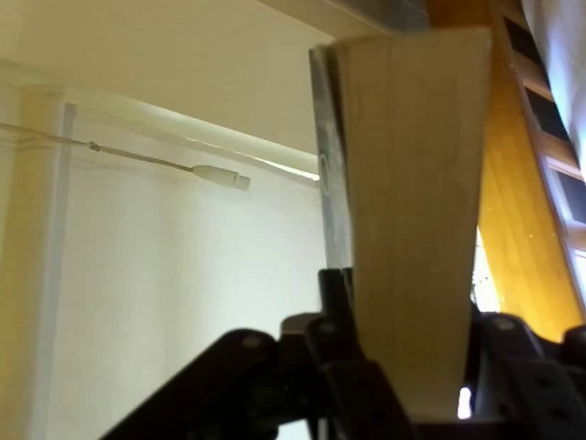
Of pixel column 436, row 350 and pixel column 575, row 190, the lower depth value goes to pixel column 436, row 350.
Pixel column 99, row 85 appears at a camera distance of 0.350 metres.
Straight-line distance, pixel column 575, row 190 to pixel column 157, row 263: 0.448 metres.
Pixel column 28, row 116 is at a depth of 0.307 metres.
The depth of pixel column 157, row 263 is 0.317 metres.
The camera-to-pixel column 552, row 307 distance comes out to 0.398 metres.
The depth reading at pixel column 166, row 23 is 0.405 metres.
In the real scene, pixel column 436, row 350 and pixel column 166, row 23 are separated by 0.356 metres, point to point.
